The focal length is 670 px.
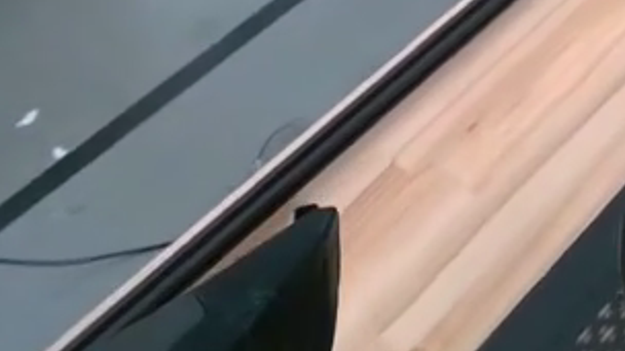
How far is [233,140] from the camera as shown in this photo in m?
1.752

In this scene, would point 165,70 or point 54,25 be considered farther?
point 54,25

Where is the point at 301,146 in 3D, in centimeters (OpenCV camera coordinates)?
(-0.7, -2.4, 54.7)

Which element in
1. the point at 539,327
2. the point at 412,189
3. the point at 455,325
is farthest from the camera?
the point at 412,189

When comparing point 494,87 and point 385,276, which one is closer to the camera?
point 385,276

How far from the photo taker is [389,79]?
22.11 inches

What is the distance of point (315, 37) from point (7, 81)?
2.945ft

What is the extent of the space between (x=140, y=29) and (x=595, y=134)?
1767 millimetres

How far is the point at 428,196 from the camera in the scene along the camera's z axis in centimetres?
51.1

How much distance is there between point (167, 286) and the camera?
516 mm

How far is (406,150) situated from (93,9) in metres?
1.841

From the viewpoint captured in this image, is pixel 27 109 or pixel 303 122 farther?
pixel 27 109

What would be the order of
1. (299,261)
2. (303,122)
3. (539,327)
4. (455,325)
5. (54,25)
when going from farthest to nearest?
1. (54,25)
2. (303,122)
3. (455,325)
4. (539,327)
5. (299,261)

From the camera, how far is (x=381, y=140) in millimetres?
549

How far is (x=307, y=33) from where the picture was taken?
189.9 centimetres

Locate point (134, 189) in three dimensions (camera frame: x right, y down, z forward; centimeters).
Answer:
(-42.7, 3.2, 174.0)

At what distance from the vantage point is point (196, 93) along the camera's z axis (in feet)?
6.133

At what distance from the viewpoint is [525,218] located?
479 mm

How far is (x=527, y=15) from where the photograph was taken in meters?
0.578

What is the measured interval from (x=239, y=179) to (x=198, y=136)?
191 mm

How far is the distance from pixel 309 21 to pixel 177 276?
4.923 feet

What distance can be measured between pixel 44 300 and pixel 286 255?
1.681 meters

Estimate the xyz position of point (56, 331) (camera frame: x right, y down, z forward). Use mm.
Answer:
(-547, 338, 1590)
